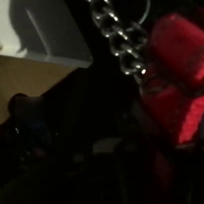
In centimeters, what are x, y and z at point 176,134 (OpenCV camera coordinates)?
(2.3, 1.0, 11.8)

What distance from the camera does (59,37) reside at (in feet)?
0.67

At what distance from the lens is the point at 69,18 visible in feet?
0.74

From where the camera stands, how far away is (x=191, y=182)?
0.346ft

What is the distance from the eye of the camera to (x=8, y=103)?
0.27m

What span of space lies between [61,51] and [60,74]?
0.04m

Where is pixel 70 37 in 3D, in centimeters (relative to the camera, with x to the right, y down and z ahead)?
(-1.9, -3.9, 21.6)

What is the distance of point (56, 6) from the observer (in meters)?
0.22

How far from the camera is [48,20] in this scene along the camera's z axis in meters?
0.20

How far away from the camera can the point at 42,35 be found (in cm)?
18.9

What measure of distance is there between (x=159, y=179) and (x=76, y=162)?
0.03 metres

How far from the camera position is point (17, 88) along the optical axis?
26.0cm

